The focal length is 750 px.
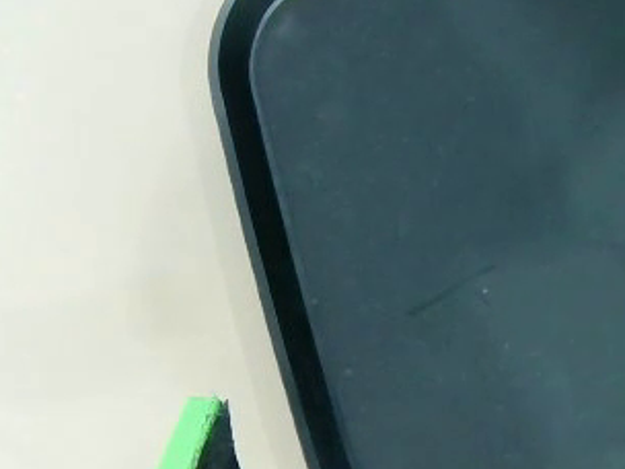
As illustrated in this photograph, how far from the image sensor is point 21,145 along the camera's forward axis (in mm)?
312

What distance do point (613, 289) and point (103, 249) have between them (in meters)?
0.206

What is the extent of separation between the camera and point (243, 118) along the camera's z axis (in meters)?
0.291

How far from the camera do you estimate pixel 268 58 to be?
11.76 inches

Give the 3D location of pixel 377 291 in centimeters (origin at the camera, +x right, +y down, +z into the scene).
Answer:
(2.4, 2.2, 28.3)

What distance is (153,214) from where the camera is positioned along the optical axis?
0.988 feet

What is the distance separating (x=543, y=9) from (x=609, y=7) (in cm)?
2.9

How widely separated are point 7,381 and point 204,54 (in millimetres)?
163

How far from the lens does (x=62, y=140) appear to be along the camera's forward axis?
310 millimetres

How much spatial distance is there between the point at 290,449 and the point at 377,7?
181 mm

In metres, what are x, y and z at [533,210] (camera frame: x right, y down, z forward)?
(0.085, -0.009, 0.279)

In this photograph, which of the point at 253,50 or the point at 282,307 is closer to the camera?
the point at 282,307

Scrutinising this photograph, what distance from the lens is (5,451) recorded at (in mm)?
299

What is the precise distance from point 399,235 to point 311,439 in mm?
84

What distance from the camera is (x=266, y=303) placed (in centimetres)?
27.5

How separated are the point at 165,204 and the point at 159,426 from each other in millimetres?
89

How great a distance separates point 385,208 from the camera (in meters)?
0.286

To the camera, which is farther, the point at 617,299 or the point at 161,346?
the point at 161,346

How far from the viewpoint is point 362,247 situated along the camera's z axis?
28.5 centimetres

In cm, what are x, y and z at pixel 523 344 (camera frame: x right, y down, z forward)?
(7.9, 4.3, 27.3)
